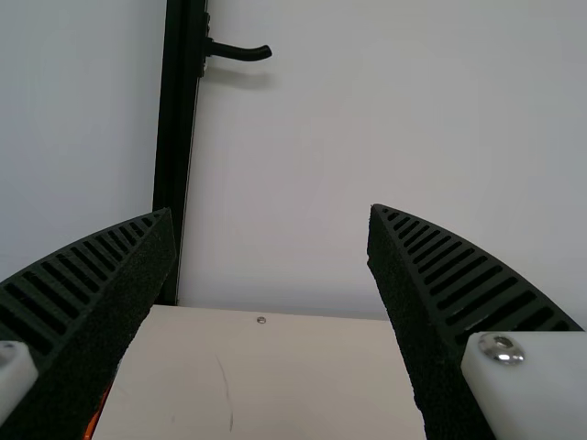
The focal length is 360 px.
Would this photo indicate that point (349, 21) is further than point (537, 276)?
No

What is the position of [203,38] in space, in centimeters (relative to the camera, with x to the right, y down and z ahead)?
(-12.0, -23.4, 47.1)

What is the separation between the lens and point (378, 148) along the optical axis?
0.57 metres

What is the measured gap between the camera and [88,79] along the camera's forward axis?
48.9 centimetres

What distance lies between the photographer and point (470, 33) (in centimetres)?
54.6

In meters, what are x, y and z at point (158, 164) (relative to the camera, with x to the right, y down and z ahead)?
(-0.190, -0.070, 0.500)

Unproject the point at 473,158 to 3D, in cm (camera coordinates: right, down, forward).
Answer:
(30.2, -9.4, 59.7)

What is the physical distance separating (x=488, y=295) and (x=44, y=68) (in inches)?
23.24

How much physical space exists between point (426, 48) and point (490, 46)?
105mm

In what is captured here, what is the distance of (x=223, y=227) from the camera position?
570mm

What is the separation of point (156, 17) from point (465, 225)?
1.921 ft

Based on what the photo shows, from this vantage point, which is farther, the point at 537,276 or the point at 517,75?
the point at 537,276

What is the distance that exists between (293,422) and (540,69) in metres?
0.64

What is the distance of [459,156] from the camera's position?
23.34 inches

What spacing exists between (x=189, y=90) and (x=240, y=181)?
0.15 m

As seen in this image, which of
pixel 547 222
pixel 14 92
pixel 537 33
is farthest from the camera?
pixel 547 222

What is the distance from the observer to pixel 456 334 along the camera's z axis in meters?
0.08

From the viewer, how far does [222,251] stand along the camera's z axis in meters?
0.58

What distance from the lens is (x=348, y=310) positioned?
2.097 ft

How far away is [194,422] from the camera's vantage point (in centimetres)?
36.6

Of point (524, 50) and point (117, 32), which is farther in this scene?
point (524, 50)

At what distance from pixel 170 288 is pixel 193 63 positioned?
1.076ft

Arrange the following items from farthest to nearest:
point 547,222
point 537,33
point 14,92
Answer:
point 547,222
point 537,33
point 14,92
